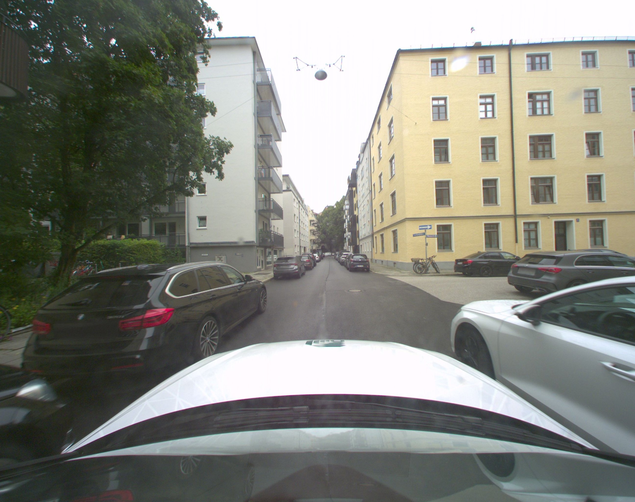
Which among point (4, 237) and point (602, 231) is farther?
point (602, 231)

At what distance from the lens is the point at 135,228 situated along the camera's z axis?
81.5 ft

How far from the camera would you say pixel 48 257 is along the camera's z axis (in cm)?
584

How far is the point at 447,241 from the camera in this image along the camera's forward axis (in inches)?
725

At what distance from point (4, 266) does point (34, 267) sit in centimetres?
45

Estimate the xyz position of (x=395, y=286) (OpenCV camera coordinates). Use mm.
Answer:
(3023, 1502, 9820)

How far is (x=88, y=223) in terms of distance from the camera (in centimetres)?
694

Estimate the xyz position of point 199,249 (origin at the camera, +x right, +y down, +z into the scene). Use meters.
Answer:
(-10.10, -0.01, 19.53)

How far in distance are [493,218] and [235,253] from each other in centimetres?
2008

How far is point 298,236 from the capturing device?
1896 inches

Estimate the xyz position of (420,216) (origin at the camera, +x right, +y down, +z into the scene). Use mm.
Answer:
(7384, -2446, 17838)

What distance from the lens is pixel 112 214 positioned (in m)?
6.94

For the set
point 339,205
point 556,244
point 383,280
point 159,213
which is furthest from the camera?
point 339,205

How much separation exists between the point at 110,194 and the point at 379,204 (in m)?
23.4

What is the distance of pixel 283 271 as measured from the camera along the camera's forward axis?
577 inches

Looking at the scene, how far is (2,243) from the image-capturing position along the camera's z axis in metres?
5.44

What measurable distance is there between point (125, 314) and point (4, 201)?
5.76 meters

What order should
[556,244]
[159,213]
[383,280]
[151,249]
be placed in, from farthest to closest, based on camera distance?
[556,244] → [151,249] → [383,280] → [159,213]

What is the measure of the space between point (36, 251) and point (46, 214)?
1778 mm

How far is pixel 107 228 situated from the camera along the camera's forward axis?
7399mm

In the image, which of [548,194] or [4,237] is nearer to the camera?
[4,237]

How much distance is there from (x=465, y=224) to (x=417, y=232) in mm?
3644
